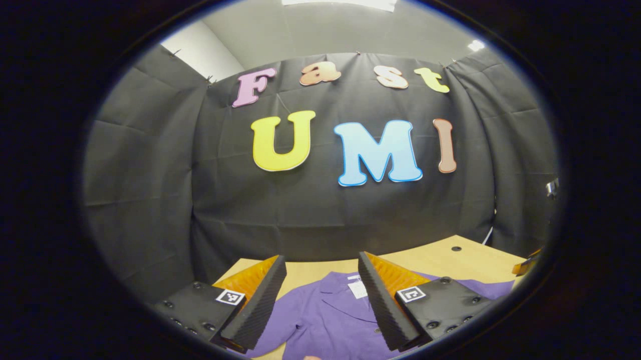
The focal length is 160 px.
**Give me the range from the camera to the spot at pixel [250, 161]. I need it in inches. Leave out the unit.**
30.9

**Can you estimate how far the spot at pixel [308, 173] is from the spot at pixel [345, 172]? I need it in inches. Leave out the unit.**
6.7

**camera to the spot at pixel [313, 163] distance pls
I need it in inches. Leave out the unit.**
29.2

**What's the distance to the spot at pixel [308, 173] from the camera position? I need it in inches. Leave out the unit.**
29.2

